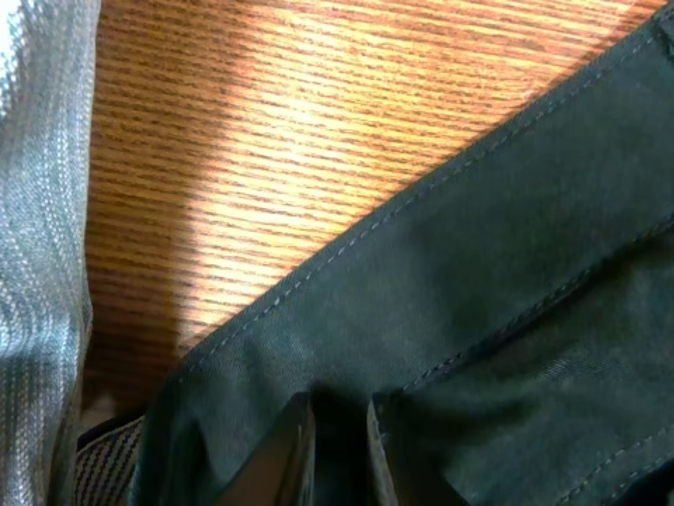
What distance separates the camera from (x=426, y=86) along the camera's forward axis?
0.311 feet

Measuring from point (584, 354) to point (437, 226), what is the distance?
1.71 inches

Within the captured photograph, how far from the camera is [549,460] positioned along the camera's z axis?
0.100m

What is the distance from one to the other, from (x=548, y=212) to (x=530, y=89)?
27mm

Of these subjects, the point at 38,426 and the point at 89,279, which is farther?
the point at 89,279

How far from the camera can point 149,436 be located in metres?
0.099

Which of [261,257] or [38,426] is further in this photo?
[261,257]

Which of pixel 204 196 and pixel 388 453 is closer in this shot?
pixel 388 453

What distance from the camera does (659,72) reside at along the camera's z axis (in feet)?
0.307

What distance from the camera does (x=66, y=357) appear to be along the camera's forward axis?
0.076m

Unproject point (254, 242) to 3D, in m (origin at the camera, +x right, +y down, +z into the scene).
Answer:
(-0.018, -0.002, 0.100)

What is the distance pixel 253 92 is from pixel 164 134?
2.0 cm

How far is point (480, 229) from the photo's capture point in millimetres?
97

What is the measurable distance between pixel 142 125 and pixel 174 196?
0.015 metres

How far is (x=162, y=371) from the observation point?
0.345ft

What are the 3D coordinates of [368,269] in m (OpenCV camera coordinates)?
(0.007, 0.003, 0.099)

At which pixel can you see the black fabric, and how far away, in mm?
(569, 283), 98 mm

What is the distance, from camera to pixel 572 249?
97mm
